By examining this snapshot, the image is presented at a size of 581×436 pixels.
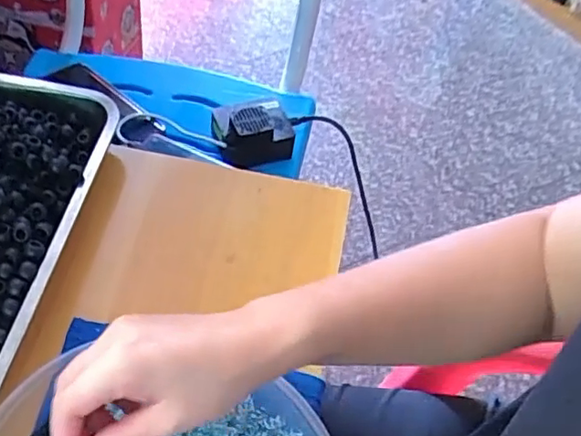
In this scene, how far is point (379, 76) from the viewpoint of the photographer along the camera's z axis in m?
1.929

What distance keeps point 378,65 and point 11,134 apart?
1652 mm

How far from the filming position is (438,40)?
231.5 cm

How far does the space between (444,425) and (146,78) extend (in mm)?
563

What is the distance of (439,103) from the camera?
1.904 metres

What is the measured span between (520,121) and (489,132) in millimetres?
190

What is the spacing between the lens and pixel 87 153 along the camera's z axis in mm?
519

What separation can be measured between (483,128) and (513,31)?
0.972 meters

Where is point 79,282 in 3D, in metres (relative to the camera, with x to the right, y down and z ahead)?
(-0.207, 0.062, 0.545)

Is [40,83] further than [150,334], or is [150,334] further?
[40,83]

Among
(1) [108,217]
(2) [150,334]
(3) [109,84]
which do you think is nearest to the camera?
(2) [150,334]

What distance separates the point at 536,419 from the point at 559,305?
0.171 m

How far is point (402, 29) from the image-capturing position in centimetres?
234.9

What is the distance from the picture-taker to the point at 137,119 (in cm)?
70.8

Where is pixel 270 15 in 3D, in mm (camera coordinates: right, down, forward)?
(-89, -679, 2159)

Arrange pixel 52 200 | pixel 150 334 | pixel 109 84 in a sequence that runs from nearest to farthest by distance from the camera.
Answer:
pixel 150 334
pixel 52 200
pixel 109 84

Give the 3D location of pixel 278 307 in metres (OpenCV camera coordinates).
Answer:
(-0.008, 0.051, 0.332)

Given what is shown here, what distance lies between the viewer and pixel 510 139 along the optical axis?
185.5 cm

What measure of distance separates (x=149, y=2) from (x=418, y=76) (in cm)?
93.6

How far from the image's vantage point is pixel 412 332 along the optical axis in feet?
1.198

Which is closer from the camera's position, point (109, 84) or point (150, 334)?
point (150, 334)

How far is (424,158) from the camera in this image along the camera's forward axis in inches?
63.54
